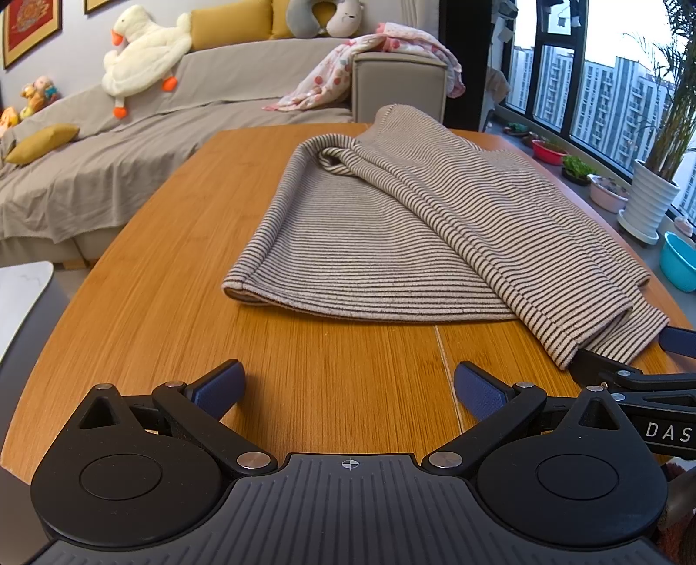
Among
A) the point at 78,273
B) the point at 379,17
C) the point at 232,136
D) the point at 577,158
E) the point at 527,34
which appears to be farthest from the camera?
the point at 527,34

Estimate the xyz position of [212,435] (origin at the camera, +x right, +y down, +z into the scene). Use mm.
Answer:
(-34, 37, 70)

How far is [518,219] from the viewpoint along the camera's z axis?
0.729 feet

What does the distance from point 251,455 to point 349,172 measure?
12.42 inches

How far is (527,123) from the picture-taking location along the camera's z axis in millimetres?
2865

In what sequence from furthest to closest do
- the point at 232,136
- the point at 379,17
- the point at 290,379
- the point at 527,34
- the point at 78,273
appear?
1. the point at 527,34
2. the point at 379,17
3. the point at 78,273
4. the point at 232,136
5. the point at 290,379

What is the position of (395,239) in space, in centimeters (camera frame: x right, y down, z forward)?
(3.5, -3.7, 25.1)

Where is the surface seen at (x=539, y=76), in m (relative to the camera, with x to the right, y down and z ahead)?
(2.037, -2.265, 2.513)

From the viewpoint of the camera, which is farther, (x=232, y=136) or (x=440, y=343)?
(x=232, y=136)

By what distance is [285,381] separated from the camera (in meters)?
0.166

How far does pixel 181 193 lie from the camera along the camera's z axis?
32.8 centimetres

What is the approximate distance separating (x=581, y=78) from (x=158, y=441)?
3.418m

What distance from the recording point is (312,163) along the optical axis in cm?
34.8

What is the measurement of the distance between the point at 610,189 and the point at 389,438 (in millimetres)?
2461

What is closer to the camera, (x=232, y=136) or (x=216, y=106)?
(x=232, y=136)

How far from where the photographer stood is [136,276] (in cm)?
22.6

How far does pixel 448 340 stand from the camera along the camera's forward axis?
0.615 ft

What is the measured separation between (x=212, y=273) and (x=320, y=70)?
0.954 meters

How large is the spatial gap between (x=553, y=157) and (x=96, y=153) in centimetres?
295.3

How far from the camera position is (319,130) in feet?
1.626

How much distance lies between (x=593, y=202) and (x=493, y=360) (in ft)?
7.441

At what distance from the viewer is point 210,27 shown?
3.512 ft
